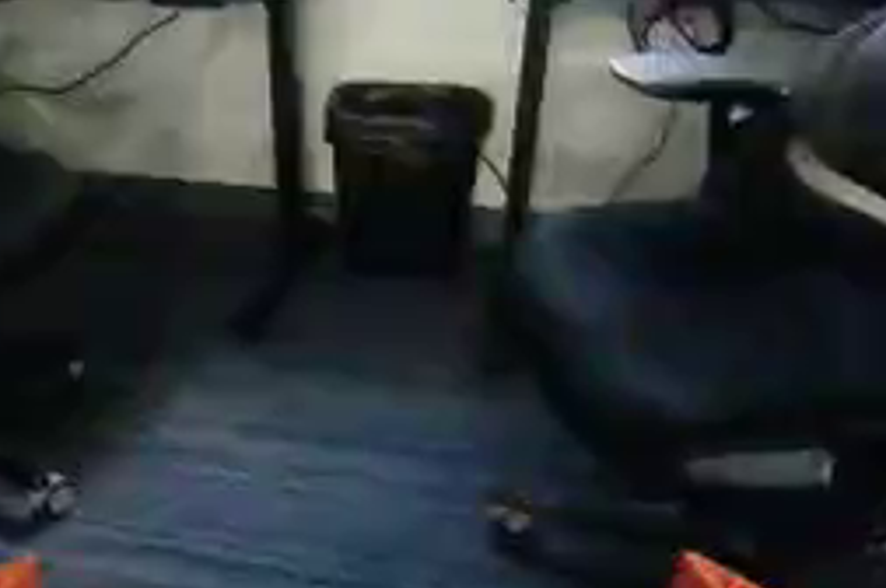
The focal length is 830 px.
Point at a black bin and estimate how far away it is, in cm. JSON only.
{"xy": [404, 141], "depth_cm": 180.3}
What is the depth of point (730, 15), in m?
1.592
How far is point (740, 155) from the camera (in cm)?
108.4
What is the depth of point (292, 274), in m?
2.044
